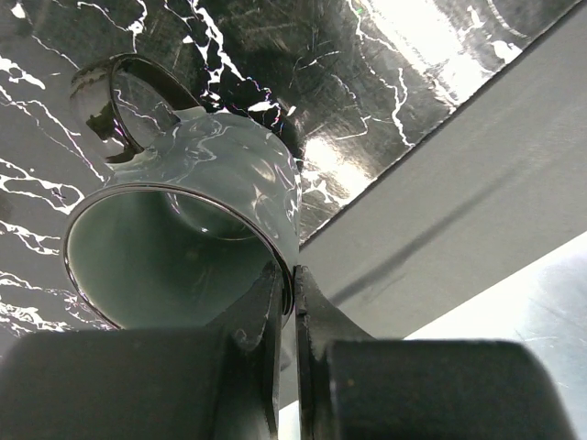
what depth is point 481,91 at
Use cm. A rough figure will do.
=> approximately 18 cm
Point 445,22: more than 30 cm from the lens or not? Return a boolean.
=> false
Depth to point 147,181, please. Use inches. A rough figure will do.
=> approximately 4 in
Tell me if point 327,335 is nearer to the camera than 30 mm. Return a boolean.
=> false
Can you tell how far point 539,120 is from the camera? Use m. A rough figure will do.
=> approximately 0.19 m
